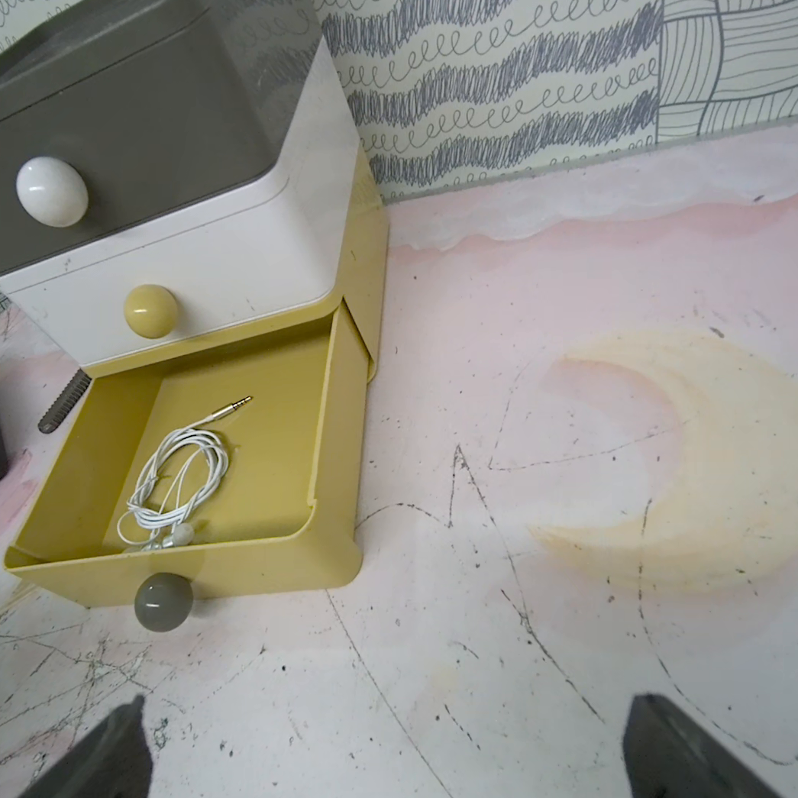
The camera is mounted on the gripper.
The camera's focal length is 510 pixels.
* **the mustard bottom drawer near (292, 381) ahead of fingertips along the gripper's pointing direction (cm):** 29.1
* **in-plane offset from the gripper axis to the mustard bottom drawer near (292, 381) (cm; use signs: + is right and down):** [-7.0, 4.9]
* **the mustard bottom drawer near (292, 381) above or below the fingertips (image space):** above
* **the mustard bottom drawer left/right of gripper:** left
